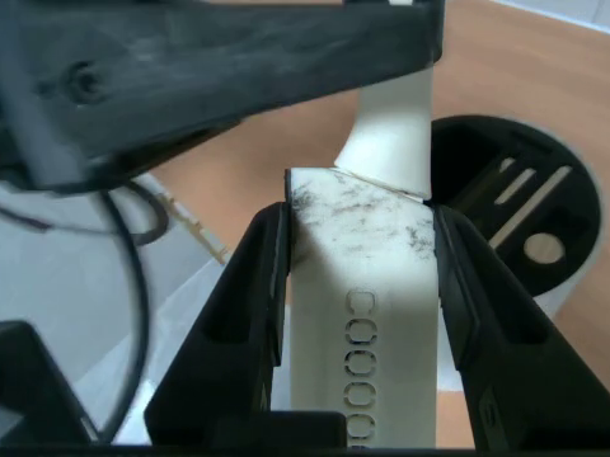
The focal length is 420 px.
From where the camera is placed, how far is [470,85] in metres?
0.596

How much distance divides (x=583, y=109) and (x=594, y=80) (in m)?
0.062

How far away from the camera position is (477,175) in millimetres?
271

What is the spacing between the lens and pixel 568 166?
0.822 ft

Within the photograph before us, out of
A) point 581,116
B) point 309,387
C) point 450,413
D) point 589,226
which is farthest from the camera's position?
point 581,116

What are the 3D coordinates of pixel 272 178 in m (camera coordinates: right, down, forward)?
(-0.044, -0.070, 0.585)

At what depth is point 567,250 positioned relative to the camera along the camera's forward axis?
0.748 ft

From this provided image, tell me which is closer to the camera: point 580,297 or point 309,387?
point 309,387

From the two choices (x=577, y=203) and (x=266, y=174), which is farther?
(x=266, y=174)

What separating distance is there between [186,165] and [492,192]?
493 mm

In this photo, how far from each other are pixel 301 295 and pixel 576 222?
0.645 feet

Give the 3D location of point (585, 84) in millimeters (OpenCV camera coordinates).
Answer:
(385, -199, 545)

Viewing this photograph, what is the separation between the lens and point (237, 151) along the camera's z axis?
2.092 feet

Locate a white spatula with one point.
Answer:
(362, 323)

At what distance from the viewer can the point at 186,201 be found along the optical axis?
0.603 meters

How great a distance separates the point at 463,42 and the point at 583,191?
1.672 ft

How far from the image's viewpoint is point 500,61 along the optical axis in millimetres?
611

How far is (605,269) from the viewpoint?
15.95 inches
